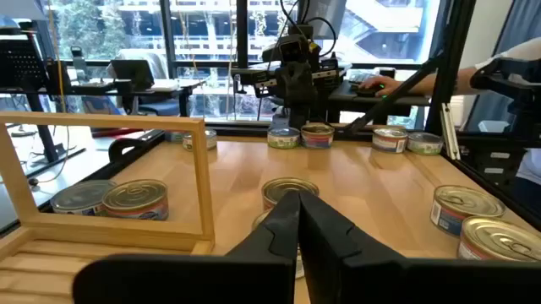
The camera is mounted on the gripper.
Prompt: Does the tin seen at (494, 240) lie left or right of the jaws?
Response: right

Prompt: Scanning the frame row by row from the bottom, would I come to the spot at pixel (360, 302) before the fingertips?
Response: yes

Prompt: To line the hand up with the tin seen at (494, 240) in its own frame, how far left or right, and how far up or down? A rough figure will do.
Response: right by 0.24 m, down by 0.14 m

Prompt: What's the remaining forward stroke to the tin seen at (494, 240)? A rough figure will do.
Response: 0.16 m

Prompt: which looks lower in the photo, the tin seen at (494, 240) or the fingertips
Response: the tin seen at (494, 240)

